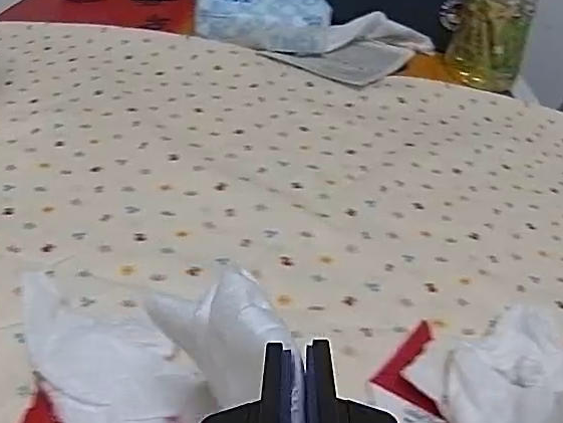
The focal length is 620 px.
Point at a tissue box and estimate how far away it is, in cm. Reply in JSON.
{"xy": [288, 21], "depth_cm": 61.2}
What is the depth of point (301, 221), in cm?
40.1
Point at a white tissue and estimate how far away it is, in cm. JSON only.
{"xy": [505, 397], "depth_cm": 28.0}
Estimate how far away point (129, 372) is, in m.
0.259
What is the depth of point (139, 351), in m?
0.272
